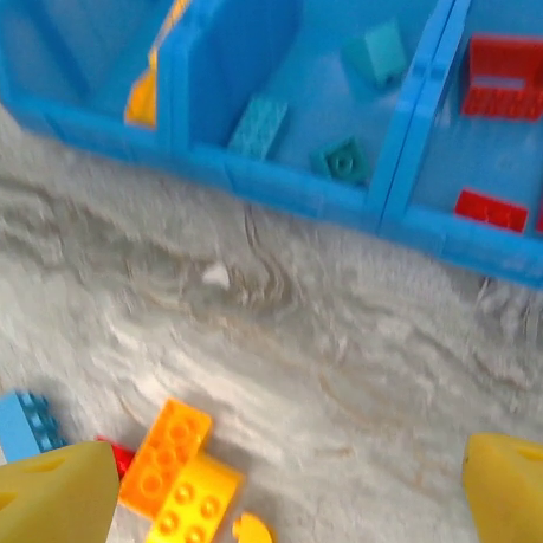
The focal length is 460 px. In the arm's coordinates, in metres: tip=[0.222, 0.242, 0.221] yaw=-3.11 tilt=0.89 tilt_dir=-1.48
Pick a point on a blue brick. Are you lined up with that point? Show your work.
Blue brick: pixel (26, 428)
Where the gripper would land if lowered straight down: (315, 491)
Gap right in the image ~ -0.170 m
Gap up in the image ~ 0.035 m
Image right, in the arm's axes = (cos(yaw), sin(yaw)) = (cos(-3.11), sin(-3.11)) = (-1.000, -0.032)
Image up, in the arm's axes = (-sin(yaw), cos(yaw)) = (0.032, -1.000)
Move = gap right * image right + gap up * image up = -0.170 * (-1.000, -0.032) + 0.035 * (0.032, -1.000) = (0.171, -0.030) m
New position = tip + move = (0.222, 0.242) + (0.171, -0.030) = (0.393, 0.212) m
Length of the move = sqrt(0.171**2 + (-0.030)**2) = 0.174 m
Lined up (within 0.02 m)? 0.174 >= 0.02, so no
